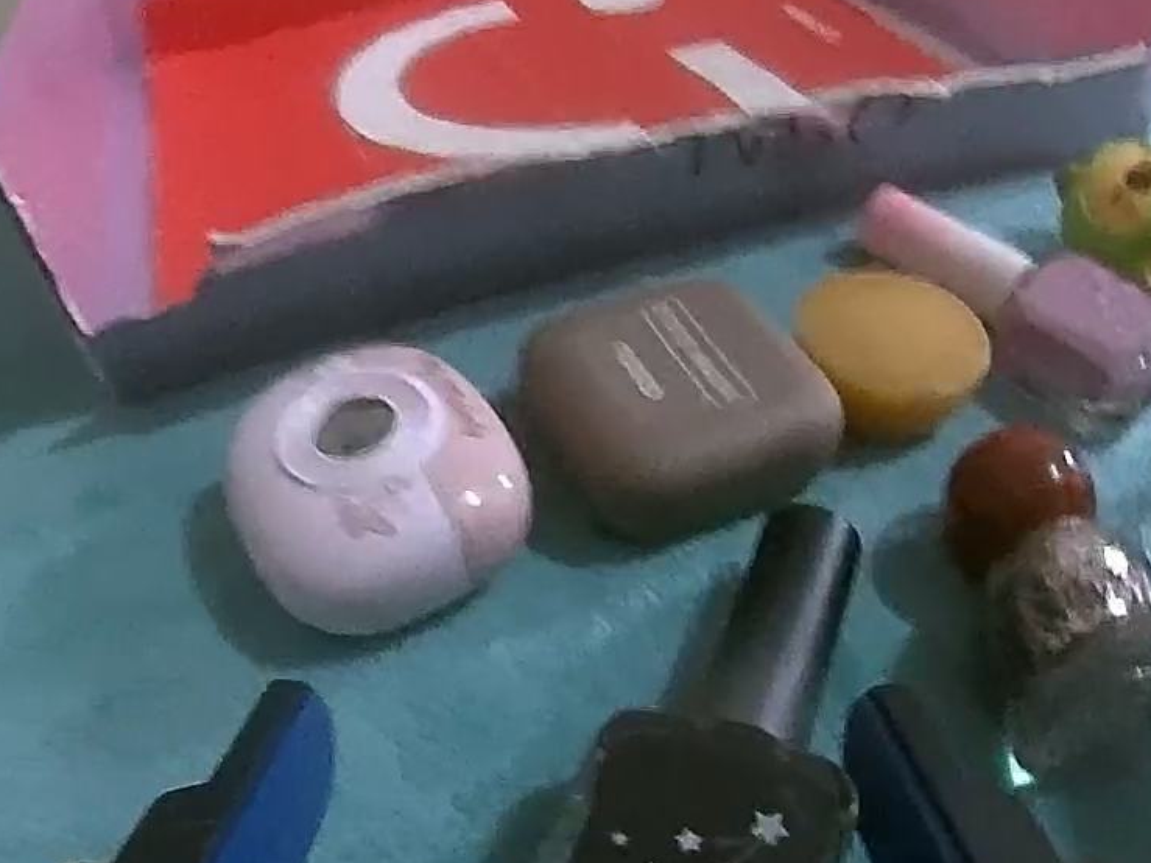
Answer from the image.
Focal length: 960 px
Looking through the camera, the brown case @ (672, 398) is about 6.2 in away.
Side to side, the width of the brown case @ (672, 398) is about 1.9 in.
